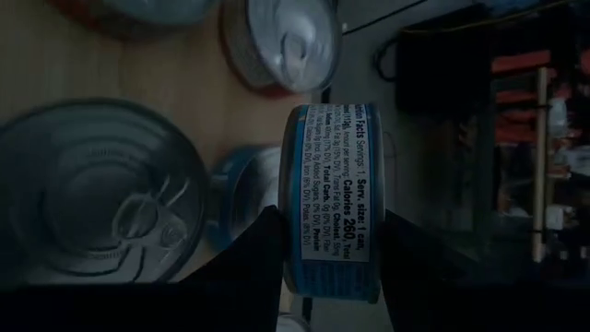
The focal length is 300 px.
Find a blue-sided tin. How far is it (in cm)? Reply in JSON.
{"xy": [330, 181], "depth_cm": 9.1}
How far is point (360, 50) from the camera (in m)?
1.858
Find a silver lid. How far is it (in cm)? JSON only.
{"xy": [293, 27], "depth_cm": 19.8}
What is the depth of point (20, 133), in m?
0.104
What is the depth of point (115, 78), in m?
0.152
